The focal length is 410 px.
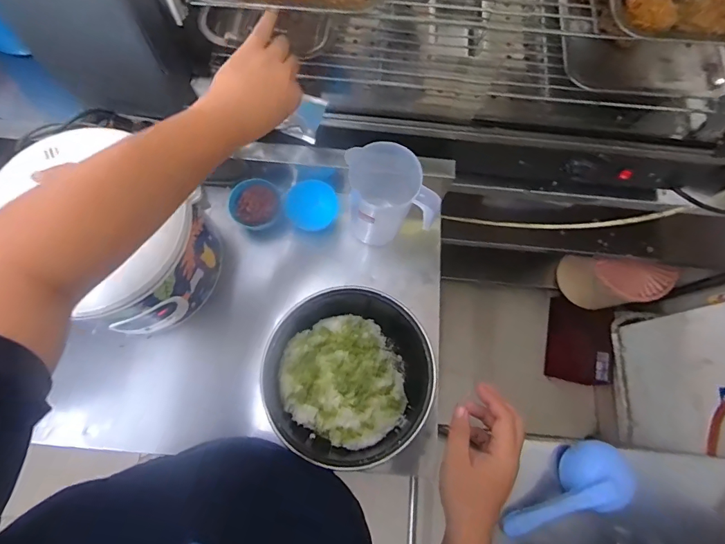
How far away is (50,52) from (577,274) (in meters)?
1.628

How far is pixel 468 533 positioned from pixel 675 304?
4.486ft

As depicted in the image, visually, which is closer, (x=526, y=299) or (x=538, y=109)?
(x=538, y=109)

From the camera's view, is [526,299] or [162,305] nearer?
[162,305]

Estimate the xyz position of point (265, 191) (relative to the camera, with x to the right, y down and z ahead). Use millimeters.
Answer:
(-170, -140, 704)

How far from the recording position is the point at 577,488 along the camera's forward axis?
0.624 m

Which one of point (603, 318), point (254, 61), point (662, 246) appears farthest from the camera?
point (603, 318)

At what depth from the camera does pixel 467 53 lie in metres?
0.775

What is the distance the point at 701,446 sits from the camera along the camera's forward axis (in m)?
1.138

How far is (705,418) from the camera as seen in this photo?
1133mm

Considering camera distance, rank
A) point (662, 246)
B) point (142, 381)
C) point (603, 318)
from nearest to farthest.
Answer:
point (142, 381), point (662, 246), point (603, 318)

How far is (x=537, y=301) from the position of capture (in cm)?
167.2

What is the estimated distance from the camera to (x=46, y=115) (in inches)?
31.85

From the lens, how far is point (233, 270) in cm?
74.2

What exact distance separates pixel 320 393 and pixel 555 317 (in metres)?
1.332

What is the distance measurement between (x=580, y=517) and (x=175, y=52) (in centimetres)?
105.7

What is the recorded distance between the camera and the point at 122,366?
26.67 inches

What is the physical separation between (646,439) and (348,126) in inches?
53.07

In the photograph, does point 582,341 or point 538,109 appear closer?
point 538,109

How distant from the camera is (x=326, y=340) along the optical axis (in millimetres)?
656

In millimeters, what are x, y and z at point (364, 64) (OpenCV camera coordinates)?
(1, -362, 717)

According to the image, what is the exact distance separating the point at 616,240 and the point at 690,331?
34.9 cm

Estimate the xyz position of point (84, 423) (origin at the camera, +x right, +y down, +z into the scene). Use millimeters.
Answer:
(-460, 249, 655)
